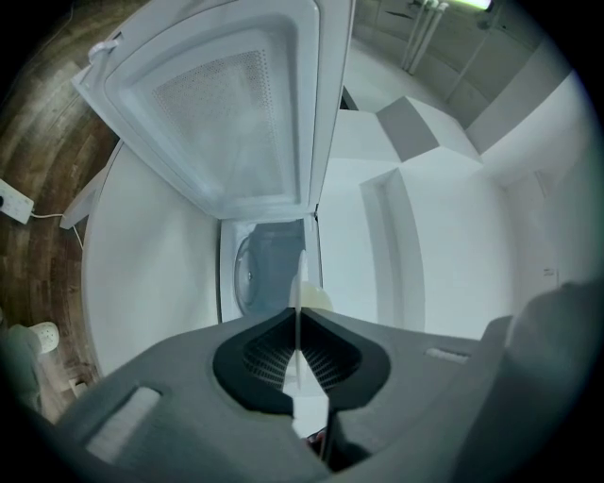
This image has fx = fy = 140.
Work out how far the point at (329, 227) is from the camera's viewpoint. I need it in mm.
The point at (329, 227) sits about 680 mm away.
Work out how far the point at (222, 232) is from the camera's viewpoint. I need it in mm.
The point at (222, 232) sits about 319 mm away.
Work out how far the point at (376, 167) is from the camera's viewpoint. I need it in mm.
The point at (376, 167) sits about 588 mm away.
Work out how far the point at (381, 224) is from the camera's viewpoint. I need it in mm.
The point at (381, 224) sits about 687 mm away.
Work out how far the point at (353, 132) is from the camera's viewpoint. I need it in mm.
The point at (353, 132) sits about 581 mm away.
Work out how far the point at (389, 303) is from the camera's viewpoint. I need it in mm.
The point at (389, 303) sits about 608 mm away.
